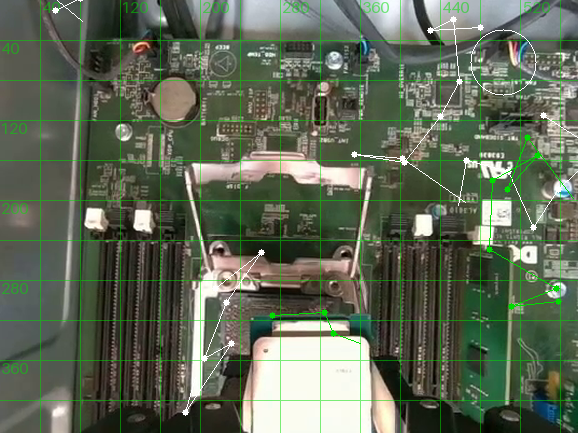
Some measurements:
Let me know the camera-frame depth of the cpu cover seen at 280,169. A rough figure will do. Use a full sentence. From the lens, the cpu cover seen at 280,169 is about 0.19 meters away.
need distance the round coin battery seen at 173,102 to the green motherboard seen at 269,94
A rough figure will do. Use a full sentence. The actual distance between the round coin battery seen at 173,102 and the green motherboard seen at 269,94 is close to 0.04 meters.
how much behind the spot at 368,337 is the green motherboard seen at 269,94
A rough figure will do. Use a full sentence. Relative to the spot at 368,337, the green motherboard seen at 269,94 is further back by 0.03 meters.
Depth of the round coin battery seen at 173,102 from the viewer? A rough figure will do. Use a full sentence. The z-distance from the camera to the round coin battery seen at 173,102 is 0.19 meters.
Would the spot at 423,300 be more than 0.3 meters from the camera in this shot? no
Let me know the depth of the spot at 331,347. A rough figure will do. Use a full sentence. The distance from the camera to the spot at 331,347 is 0.16 meters.
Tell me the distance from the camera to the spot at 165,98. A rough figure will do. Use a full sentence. The spot at 165,98 is at a depth of 0.19 meters.
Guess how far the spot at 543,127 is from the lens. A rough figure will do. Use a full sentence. The spot at 543,127 lies at roughly 0.19 meters from the camera.
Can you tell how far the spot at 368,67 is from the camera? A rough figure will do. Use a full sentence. The range from the camera to the spot at 368,67 is 0.19 meters.
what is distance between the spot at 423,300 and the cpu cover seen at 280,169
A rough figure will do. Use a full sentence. distance from the spot at 423,300 to the cpu cover seen at 280,169 is roughly 0.08 meters
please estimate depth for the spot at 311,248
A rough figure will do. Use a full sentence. The z-distance from the camera to the spot at 311,248 is 0.19 meters.
